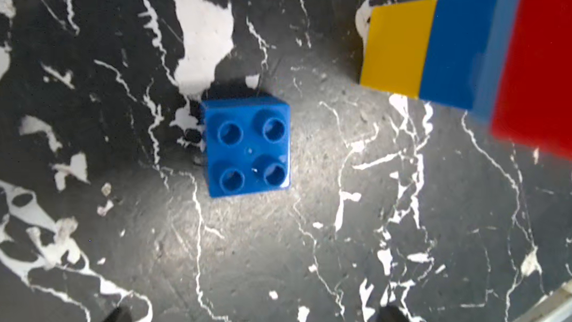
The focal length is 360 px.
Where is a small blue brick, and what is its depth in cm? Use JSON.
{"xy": [249, 122], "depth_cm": 12.9}
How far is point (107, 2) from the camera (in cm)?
12.7
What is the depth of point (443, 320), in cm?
19.9
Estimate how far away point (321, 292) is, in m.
0.175
